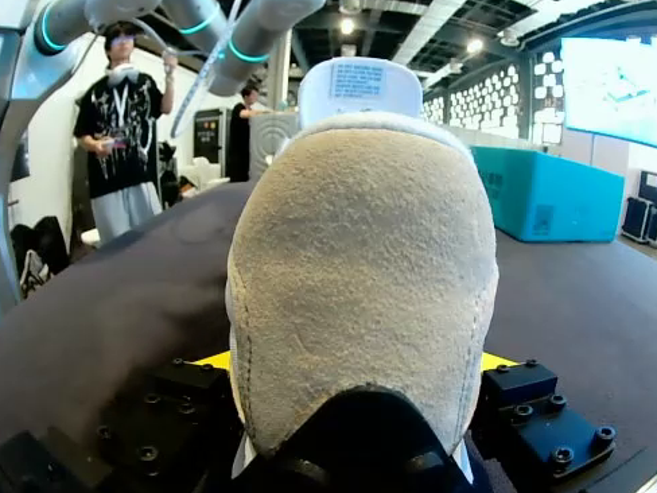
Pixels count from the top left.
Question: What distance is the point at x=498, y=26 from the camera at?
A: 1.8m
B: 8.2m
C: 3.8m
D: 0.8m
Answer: C: 3.8m

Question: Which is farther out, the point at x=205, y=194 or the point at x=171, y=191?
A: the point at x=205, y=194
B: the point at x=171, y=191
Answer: B: the point at x=171, y=191

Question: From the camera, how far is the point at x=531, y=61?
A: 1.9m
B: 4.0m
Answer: B: 4.0m

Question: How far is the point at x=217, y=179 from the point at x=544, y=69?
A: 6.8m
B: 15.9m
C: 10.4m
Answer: A: 6.8m

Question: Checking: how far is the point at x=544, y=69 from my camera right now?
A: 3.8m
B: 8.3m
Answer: A: 3.8m

